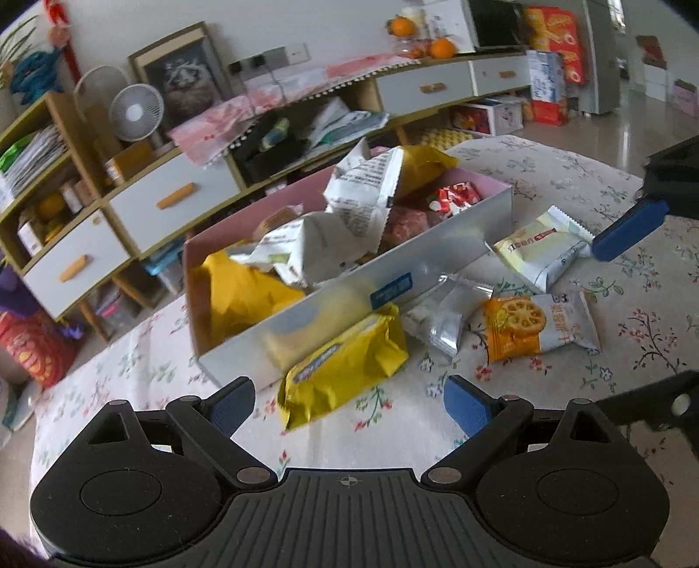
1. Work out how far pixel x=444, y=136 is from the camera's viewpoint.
1267 mm
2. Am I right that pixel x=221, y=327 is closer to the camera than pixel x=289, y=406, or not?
No
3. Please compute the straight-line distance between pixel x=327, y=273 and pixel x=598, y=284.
193 mm
